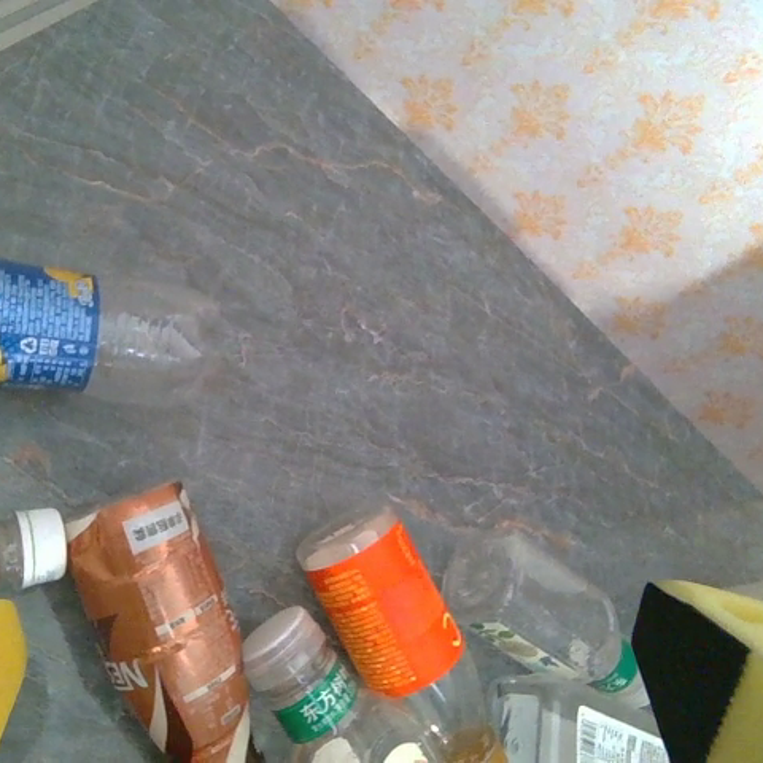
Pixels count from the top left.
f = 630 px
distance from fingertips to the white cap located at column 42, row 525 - 0.19 metres
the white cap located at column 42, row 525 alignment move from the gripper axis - left 0.11 metres, down 0.09 metres
